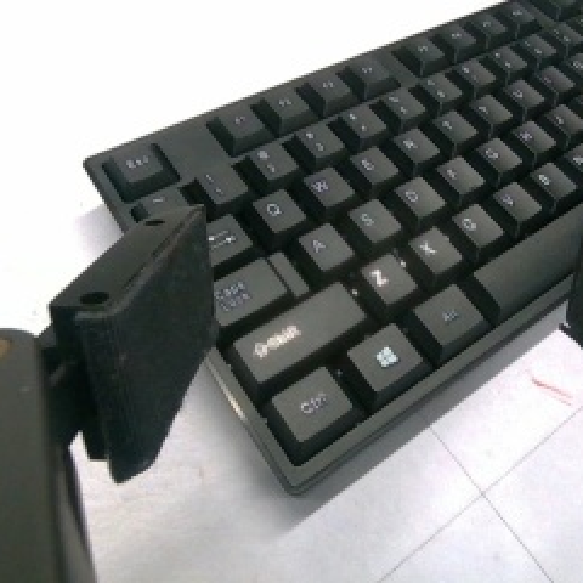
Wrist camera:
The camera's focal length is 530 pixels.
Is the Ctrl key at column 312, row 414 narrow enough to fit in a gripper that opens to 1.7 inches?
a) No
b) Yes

b) Yes

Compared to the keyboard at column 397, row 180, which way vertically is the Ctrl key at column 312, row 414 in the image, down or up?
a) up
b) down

b) down

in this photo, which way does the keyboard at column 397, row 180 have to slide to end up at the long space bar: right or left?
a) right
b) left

a) right

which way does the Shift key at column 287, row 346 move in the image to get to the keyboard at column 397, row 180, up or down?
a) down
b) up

b) up

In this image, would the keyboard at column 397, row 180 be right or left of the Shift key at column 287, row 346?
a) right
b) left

a) right

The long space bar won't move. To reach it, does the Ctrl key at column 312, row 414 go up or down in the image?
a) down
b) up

b) up

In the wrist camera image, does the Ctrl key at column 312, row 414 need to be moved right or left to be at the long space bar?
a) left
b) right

b) right

